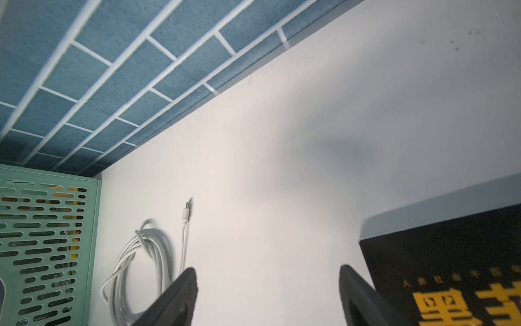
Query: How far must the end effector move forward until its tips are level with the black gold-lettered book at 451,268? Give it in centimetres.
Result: Roughly 1.0 cm.
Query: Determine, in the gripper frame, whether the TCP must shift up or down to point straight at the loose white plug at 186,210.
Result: Down.
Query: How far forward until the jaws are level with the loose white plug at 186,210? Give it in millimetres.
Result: Roughly 125 mm.
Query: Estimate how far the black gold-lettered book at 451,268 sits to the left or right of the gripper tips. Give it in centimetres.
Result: 11.1 cm to the right.
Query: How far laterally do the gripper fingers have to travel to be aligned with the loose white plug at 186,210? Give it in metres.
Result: 0.099 m to the left.
